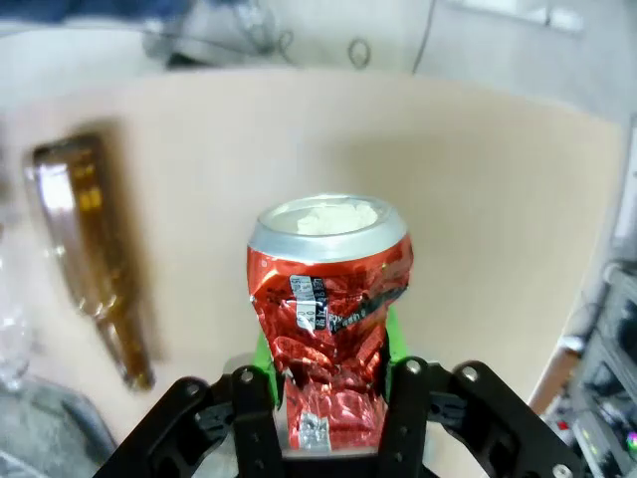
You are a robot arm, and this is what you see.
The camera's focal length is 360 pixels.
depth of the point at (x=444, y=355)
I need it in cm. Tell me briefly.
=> Close to 25.2 cm.
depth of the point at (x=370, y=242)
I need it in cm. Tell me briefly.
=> Close to 10.6 cm.
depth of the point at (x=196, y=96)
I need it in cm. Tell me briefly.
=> Close to 18.3 cm.
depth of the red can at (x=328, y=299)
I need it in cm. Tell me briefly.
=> Close to 10.8 cm.
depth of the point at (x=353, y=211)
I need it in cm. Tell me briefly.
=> Close to 12.0 cm.
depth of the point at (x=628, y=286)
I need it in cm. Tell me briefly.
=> Close to 101.1 cm.
